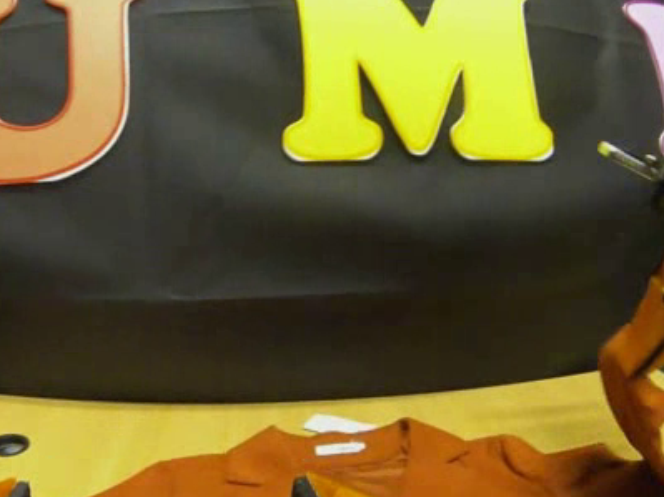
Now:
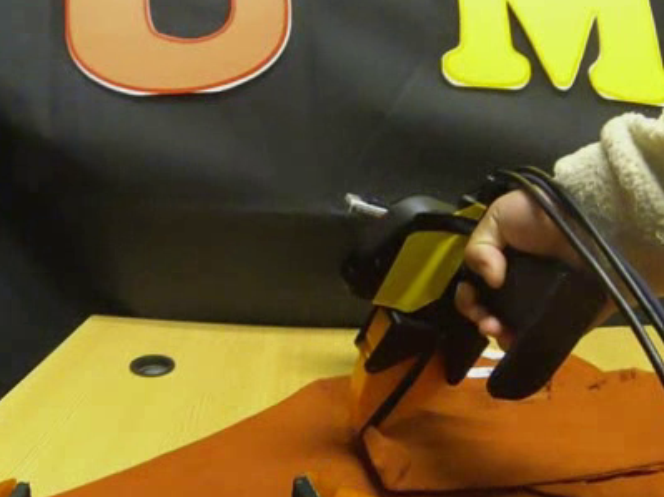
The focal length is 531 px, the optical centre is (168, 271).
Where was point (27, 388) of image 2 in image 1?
out of view
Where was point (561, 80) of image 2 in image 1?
[418, 145]
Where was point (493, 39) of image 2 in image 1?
[341, 106]
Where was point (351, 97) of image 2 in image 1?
[186, 179]
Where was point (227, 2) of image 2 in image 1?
[66, 85]
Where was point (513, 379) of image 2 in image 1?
moved
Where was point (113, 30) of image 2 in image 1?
out of view
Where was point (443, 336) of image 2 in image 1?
moved
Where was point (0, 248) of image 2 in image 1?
out of view
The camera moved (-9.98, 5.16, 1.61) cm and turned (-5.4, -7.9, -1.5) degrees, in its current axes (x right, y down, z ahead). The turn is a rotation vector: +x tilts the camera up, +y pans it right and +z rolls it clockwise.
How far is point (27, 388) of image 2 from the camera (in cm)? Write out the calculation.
In image 1: out of view, so can't triangulate
Depth by eye ≈ 55.8 cm
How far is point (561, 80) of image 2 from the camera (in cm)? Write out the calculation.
In image 1: (418, 145)
Lens distortion: too large to triangulate
Depth by eye ≈ 44.6 cm
